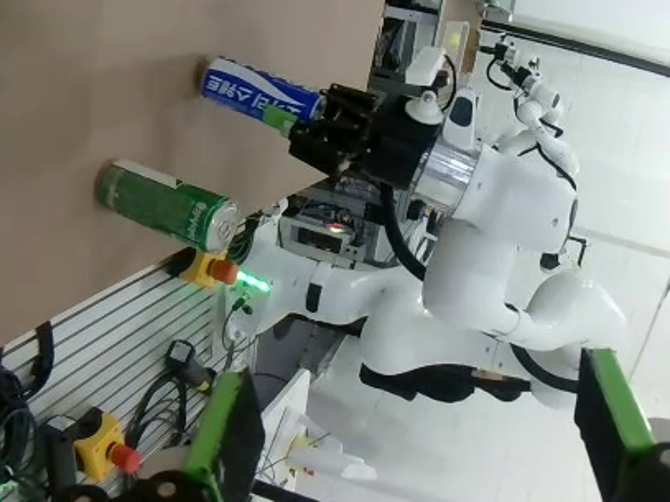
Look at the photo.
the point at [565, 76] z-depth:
4.10 m
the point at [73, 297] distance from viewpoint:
0.55 m
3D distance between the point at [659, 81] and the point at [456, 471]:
3.13 m
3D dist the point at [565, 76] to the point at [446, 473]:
2.96 m
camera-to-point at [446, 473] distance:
3.62 m
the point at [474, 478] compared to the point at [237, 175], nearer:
the point at [237, 175]
